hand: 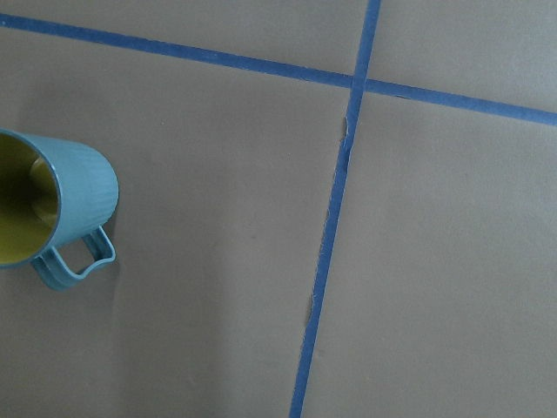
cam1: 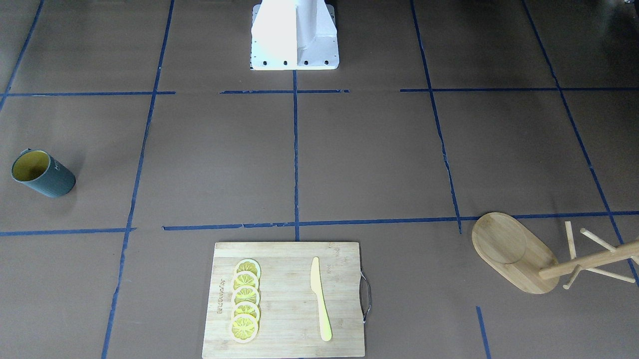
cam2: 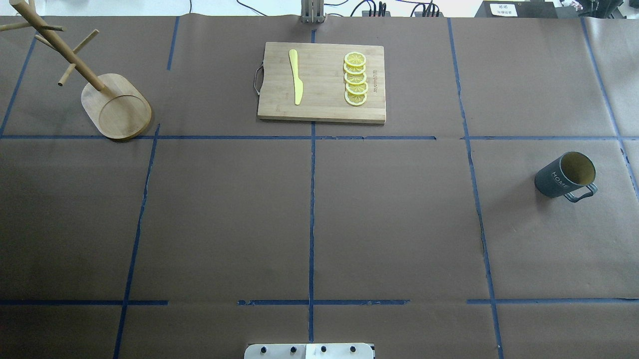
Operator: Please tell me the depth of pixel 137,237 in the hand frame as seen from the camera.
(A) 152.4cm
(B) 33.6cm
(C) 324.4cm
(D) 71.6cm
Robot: (B)
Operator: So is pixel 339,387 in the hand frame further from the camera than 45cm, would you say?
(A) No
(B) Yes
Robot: (A)
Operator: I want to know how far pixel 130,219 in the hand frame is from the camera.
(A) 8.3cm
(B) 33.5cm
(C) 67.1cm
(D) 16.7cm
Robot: (B)
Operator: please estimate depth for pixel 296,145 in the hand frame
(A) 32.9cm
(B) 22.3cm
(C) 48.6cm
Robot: (A)
